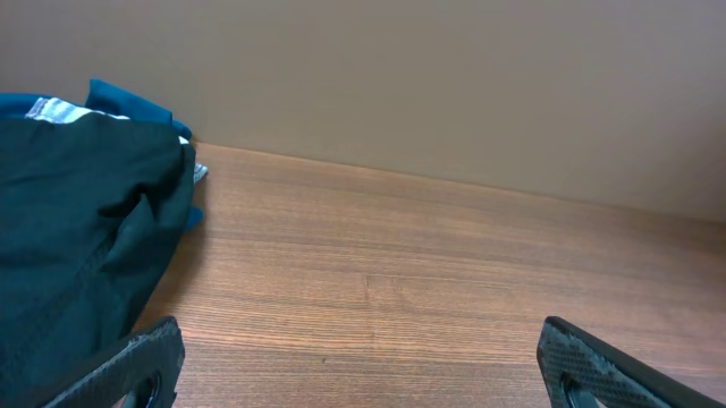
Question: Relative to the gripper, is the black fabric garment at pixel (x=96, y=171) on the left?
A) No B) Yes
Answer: B) Yes

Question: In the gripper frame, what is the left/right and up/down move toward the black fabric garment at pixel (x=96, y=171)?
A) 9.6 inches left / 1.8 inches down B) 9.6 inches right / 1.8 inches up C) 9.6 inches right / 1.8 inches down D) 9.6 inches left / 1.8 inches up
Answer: A) 9.6 inches left / 1.8 inches down

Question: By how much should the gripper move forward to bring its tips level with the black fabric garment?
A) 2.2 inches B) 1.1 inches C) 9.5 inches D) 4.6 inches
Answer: C) 9.5 inches

